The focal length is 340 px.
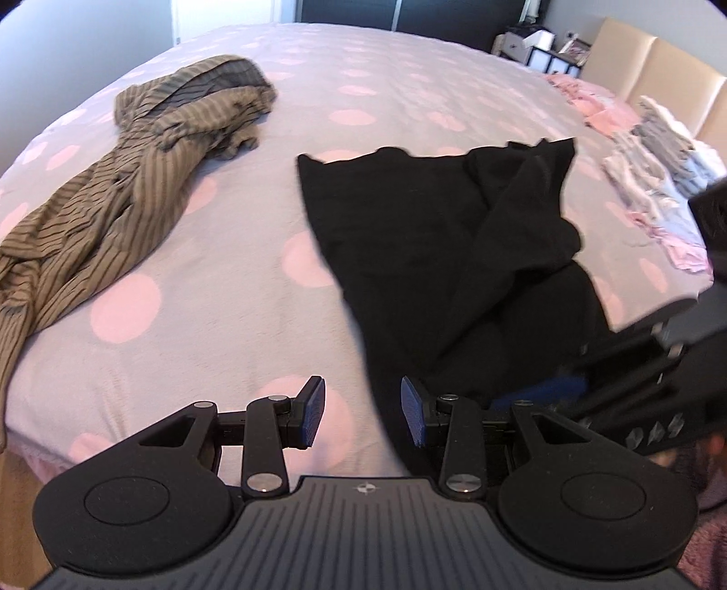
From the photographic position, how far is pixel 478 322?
0.855ft

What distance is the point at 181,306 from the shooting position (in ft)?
0.820

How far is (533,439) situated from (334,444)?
0.164 meters

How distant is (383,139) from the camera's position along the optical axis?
0.446 meters

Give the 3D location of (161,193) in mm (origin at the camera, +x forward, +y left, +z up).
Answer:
(269, 194, 105)

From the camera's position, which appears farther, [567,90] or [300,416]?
[567,90]

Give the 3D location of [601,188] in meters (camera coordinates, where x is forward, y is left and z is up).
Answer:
(0.521, -0.464, 0.225)

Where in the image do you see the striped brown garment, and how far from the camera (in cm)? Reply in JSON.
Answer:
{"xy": [114, 191], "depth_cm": 26.5}

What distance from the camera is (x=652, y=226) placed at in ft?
1.467

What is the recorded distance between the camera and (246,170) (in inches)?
14.14

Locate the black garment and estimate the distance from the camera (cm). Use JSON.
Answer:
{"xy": [445, 245], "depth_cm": 31.2}

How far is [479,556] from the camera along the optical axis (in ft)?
0.135

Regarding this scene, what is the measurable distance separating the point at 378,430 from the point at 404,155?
1.047 feet

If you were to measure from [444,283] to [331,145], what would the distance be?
25.3 centimetres

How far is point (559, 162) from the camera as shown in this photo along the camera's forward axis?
0.318 meters

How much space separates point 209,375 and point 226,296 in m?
0.070

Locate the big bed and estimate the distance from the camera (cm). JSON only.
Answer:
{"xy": [255, 291], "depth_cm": 26.9}

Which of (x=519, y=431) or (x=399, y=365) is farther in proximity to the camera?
(x=399, y=365)

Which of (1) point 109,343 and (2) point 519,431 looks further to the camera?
(1) point 109,343

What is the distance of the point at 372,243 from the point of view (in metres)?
0.306
